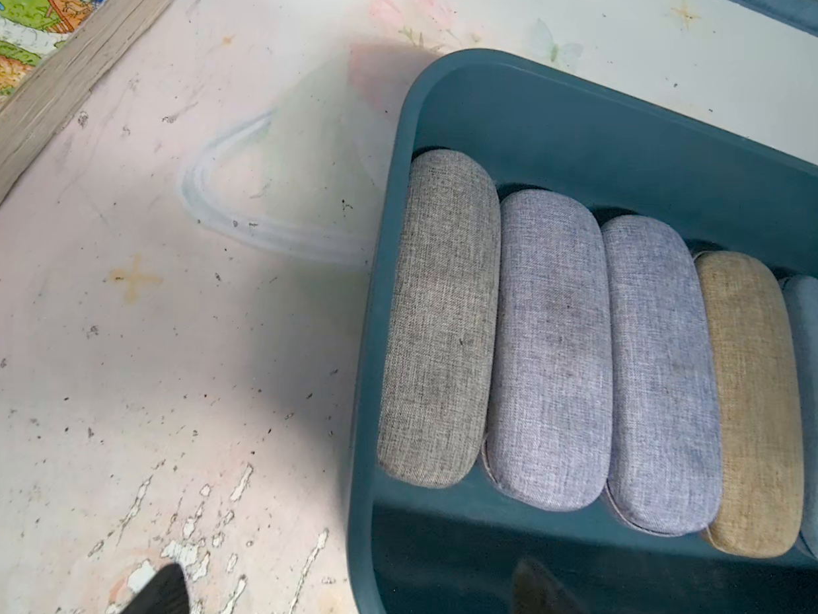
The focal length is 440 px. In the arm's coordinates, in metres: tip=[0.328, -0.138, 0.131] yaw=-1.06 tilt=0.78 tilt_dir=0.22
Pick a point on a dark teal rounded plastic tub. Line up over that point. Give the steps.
Dark teal rounded plastic tub: pixel (367, 371)
Spot straight below the gripper: (282, 495)
Offset right in the image: about 0.018 m
Offset up in the image: about 0.045 m
Image right, in the arm's axes = (cos(yaw), sin(yaw)) = (cos(-1.06), sin(-1.06)) = (0.489, -0.872)
Image up, in the arm's axes = (-sin(yaw), cos(yaw)) = (0.872, 0.489)
Move = offset right * image right + offset up * image up = 0.018 * (0.489, -0.872) + 0.045 * (0.872, 0.489) = (0.048, 0.006) m
Target = tip + move = (0.328, -0.138) + (0.048, 0.006) = (0.376, -0.132) m
Distance to move = sqrt(0.048^2 + 0.006^2) = 0.048 m
Lined up to begin with (within 0.02 m)? 0.048 >= 0.02, so no
